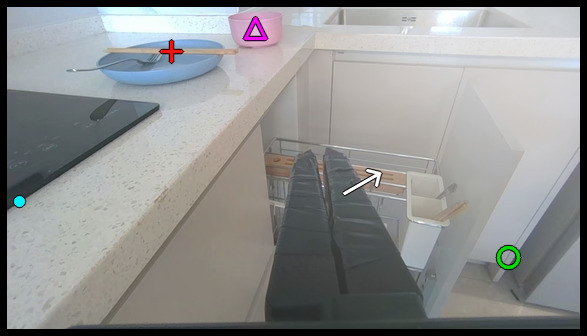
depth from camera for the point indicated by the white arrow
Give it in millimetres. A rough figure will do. 697 mm.
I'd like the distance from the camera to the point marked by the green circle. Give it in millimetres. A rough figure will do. 976 mm.
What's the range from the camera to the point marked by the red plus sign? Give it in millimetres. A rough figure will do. 480 mm.
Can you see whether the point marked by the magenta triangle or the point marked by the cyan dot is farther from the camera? The point marked by the magenta triangle.
